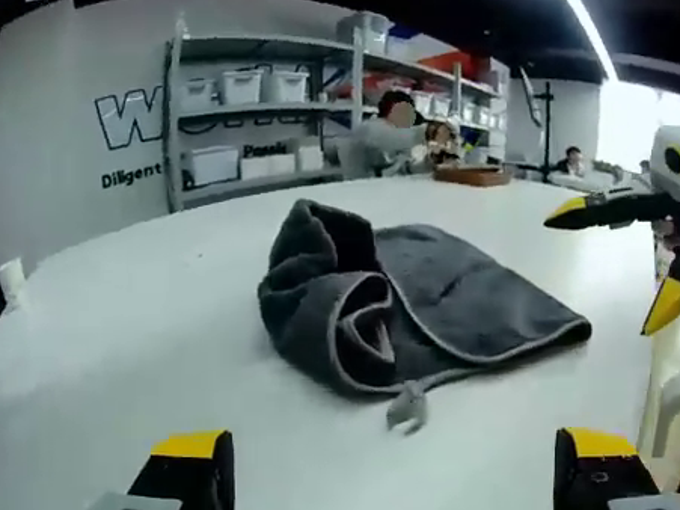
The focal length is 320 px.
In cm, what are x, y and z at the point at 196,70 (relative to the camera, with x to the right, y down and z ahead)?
(-122.7, -152.8, 212.6)

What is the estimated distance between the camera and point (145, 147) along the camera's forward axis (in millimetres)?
2136

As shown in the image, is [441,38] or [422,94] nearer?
[422,94]

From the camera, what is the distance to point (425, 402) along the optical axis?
19.2 centimetres

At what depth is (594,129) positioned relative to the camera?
12.578ft

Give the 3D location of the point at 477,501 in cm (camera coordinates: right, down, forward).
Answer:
(6.6, 12.6, 11.7)

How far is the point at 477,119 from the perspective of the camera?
3.74m

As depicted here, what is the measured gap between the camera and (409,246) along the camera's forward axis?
0.46 meters

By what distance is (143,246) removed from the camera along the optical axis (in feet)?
2.09

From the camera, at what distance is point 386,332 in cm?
25.7

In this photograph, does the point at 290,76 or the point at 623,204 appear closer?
the point at 623,204

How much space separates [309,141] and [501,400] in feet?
9.37

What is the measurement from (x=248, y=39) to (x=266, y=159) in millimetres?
988

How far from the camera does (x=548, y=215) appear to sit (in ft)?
2.55

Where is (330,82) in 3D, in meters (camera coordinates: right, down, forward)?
(-0.155, -1.775, 2.959)

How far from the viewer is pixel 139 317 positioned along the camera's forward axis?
1.083ft

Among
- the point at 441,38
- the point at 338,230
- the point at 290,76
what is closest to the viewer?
the point at 338,230

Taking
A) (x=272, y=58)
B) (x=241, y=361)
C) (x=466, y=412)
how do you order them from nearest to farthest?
1. (x=466, y=412)
2. (x=241, y=361)
3. (x=272, y=58)

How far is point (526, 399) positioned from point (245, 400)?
0.20m

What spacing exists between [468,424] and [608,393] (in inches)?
4.98

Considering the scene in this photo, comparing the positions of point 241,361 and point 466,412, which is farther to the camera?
point 241,361

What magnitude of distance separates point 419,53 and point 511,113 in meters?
2.08

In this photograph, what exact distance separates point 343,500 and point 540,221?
792 millimetres
